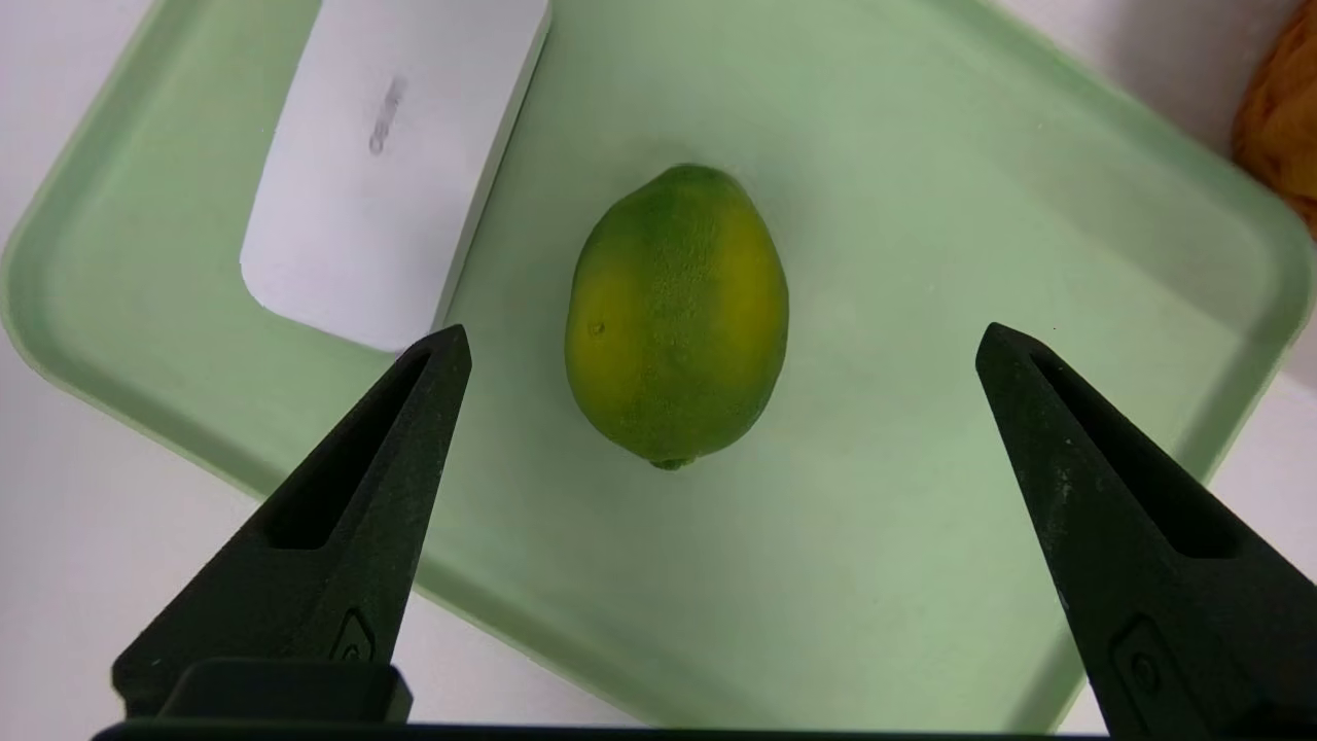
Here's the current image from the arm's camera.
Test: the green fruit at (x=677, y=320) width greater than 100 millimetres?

no

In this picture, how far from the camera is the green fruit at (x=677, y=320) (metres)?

0.165 metres

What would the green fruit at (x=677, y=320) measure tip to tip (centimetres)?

8.3 centimetres

